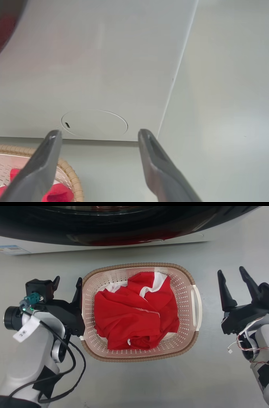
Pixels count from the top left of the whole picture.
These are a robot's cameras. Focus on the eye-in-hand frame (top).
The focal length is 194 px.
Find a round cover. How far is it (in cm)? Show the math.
Pixel: (94, 124)
Edges: (61, 123), (127, 125)
Span in the image = √((127 − 61)² + (125 − 123)²) = 66 px
True span ≈ 11.2 cm
Distance from the camera = focal length × true span ÷ span in the image = 194 × 11.2 ÷ 66 = 32.9 cm
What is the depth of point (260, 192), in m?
0.320
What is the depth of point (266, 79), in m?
0.446
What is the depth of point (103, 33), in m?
0.187
